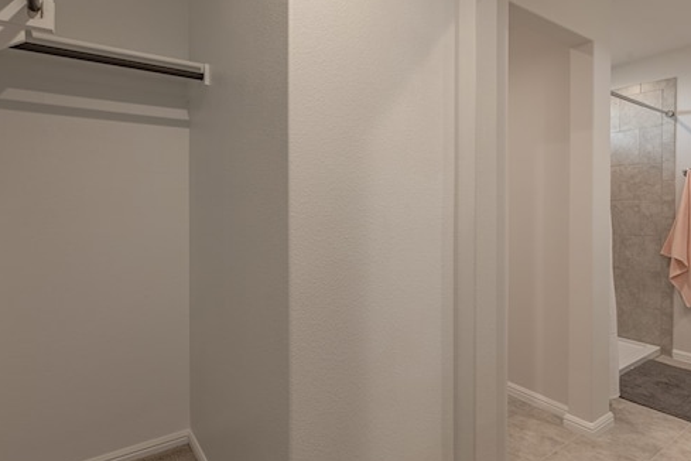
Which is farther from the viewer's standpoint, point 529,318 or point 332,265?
point 529,318

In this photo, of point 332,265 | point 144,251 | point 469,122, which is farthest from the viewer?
point 144,251

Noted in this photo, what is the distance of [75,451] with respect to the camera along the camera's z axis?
195 centimetres

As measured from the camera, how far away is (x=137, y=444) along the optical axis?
2.09 m

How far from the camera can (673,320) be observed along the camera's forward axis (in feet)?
11.5

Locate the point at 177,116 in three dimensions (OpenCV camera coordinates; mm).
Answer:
(-896, -609, 2112)

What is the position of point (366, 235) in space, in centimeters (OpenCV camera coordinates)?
(7, 1, 133)

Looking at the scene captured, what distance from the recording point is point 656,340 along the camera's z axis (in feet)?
11.8

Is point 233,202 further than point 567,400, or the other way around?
point 567,400

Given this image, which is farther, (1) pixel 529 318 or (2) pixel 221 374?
(1) pixel 529 318

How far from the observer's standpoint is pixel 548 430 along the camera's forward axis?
2337 mm

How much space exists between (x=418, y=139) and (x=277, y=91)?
21.2 inches

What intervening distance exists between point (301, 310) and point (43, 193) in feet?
4.80

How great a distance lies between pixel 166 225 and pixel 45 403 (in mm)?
956

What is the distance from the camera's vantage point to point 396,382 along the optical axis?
4.68ft

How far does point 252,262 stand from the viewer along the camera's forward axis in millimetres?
1427

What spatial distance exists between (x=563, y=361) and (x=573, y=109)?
1.50m

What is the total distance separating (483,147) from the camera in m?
1.52

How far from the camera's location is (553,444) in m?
2.21

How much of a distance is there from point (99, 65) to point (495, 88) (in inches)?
71.6

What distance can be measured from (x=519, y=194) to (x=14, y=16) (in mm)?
2660

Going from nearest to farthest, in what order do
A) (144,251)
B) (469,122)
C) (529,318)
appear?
(469,122), (144,251), (529,318)

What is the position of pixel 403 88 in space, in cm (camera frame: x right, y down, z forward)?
(21, -50, 139)
